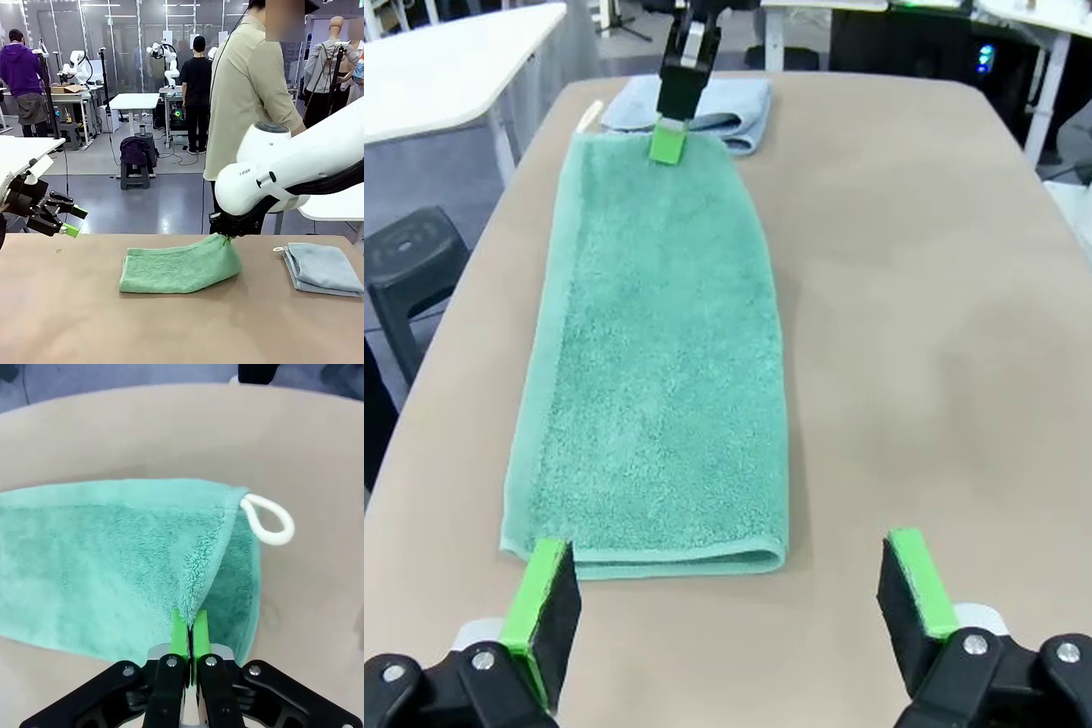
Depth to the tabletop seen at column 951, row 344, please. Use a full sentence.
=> Along the camera's viewing axis, the tabletop seen at column 951, row 344 is 0.455 metres out.
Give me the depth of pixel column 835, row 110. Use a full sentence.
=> In this image, the depth of pixel column 835, row 110 is roughly 0.721 metres.
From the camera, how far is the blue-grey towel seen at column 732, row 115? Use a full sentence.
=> Along the camera's viewing axis, the blue-grey towel seen at column 732, row 115 is 0.654 metres out.
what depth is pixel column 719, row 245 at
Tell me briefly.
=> Pixel column 719, row 245 sits 0.469 metres from the camera.
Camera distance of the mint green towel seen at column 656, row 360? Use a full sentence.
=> The mint green towel seen at column 656, row 360 is at a depth of 0.440 metres.
